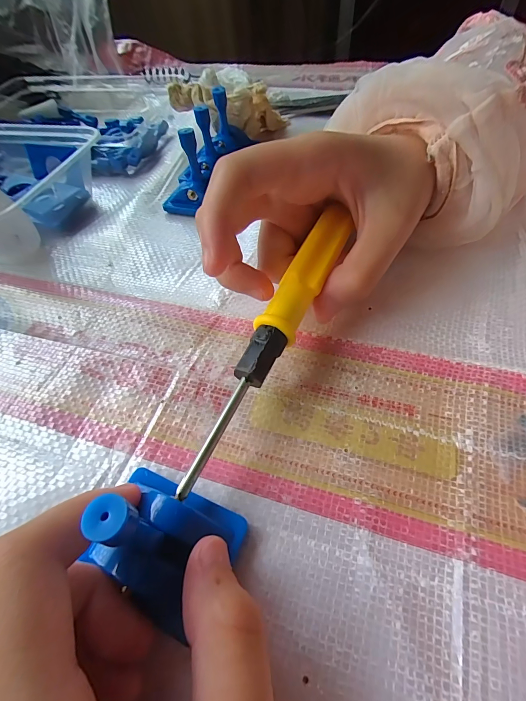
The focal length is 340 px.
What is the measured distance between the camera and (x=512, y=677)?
0.09 m

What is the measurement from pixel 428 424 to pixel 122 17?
4.325ft

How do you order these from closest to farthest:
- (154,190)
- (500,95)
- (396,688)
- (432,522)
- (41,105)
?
(396,688) < (432,522) < (500,95) < (154,190) < (41,105)

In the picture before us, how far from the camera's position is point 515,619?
91 millimetres

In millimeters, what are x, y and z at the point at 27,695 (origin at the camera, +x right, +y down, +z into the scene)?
(-37, 55, 53)

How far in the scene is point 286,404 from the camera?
0.13m

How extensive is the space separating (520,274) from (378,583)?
161 millimetres

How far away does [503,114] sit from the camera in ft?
0.45

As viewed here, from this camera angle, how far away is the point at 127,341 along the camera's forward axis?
159mm

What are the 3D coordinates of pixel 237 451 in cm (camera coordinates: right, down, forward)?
(-0.9, 3.7, 12.5)

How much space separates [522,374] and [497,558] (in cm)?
7.1

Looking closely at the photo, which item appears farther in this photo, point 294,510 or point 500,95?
point 500,95

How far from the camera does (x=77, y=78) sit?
0.31 m

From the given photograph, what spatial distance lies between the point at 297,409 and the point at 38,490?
0.10 m

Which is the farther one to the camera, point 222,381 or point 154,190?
point 154,190

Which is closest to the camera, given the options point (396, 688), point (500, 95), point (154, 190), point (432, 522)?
point (396, 688)

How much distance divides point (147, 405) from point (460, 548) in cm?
11.9

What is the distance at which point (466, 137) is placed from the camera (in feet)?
0.47

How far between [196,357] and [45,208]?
156 mm

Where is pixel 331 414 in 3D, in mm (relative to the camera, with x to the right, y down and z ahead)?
(26, 25, 129)

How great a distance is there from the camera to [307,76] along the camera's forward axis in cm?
37.8

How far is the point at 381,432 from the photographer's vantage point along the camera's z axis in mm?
124

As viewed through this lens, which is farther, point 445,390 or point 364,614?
point 445,390
